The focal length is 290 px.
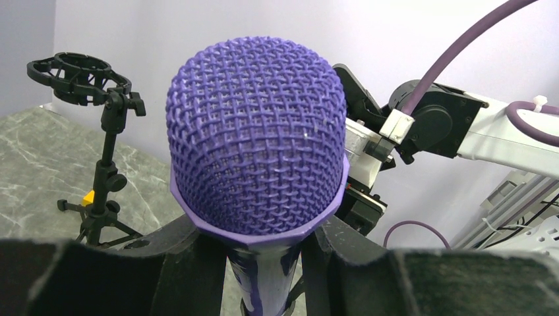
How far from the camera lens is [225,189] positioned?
0.067 metres

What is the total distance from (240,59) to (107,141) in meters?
0.285

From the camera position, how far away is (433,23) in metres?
0.495

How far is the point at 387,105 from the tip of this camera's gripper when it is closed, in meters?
0.231

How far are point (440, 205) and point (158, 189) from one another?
2.040 feet

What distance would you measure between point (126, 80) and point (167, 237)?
1.088ft

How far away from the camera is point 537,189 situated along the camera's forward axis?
1.910 ft

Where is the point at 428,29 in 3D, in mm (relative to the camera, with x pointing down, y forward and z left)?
(-231, 500, -265)

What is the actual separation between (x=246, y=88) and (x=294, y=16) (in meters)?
0.500

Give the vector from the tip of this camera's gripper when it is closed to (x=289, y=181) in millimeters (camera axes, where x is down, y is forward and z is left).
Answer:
(-12, -82, -9)

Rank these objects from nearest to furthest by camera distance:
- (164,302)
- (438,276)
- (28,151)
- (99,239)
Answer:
(438,276), (164,302), (99,239), (28,151)

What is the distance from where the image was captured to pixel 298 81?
6.9cm

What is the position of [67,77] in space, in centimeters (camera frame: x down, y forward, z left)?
(-8.8, 29.9, 22.4)

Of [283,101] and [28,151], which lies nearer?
[283,101]

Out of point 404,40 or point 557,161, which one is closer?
point 557,161

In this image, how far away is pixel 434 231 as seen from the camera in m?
0.686

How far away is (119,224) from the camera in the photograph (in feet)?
1.239

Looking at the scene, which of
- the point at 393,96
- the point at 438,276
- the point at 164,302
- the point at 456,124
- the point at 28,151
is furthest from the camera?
the point at 28,151

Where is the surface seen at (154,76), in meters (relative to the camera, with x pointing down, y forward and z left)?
(-0.171, 0.577, 0.253)

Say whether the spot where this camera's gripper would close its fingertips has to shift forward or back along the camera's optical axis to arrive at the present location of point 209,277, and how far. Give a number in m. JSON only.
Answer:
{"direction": "back", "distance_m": 0.053}

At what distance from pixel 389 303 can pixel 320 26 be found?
1.768ft

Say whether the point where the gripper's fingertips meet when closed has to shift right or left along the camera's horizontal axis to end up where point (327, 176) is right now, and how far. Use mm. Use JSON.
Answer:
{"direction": "right", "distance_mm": 18}

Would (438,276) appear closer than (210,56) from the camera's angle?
Yes

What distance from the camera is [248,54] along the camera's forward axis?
0.238ft

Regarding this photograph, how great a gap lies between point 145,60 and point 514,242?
2.208 feet

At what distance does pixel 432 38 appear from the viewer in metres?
0.505

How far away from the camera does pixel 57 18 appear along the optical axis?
0.544 metres
